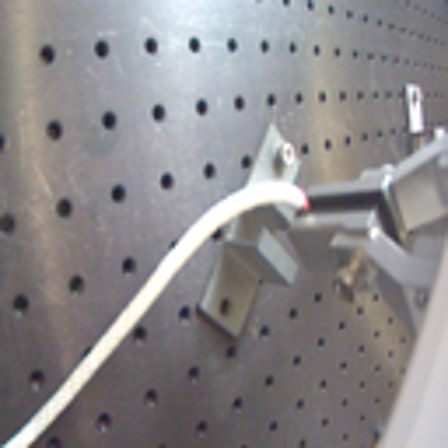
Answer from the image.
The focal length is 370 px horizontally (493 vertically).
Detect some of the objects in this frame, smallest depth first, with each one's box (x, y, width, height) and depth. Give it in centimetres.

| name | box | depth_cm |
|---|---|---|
| gray metal bracket | [200, 126, 101, 210] | 18.0 |
| gray metal bracket | [406, 84, 18, 49] | 32.1 |

